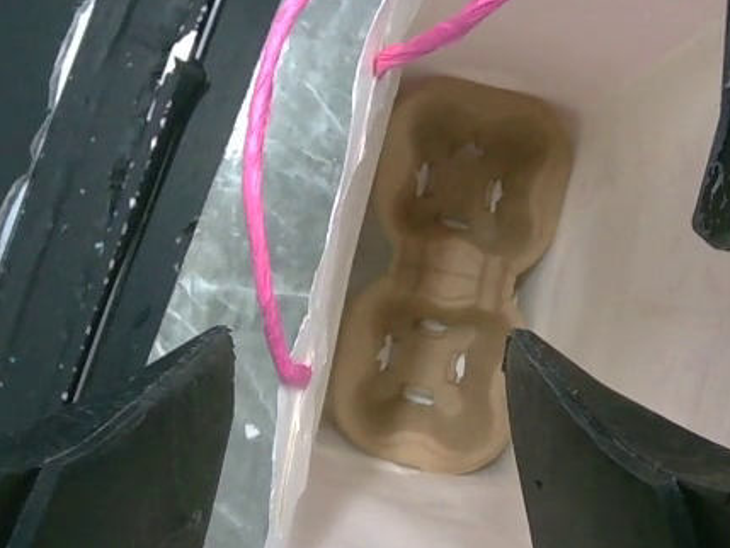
Depth estimate for point column 482, row 470, please.
[a] 974 mm
[b] 611 mm
[c] 384 mm
[d] 1552 mm
[c] 384 mm
Compare the depth of point column 399, row 399 and point column 543, row 531. Which is farther?
[a] point column 543, row 531
[b] point column 399, row 399
[b] point column 399, row 399
between point column 594, row 97 and point column 298, row 252 which is further from camera
[a] point column 298, row 252
[b] point column 594, row 97
[a] point column 298, row 252
Is the cardboard tray @ column 455, row 295 in excess of 300 mm from the lens?
[a] Yes
[b] No
[a] Yes
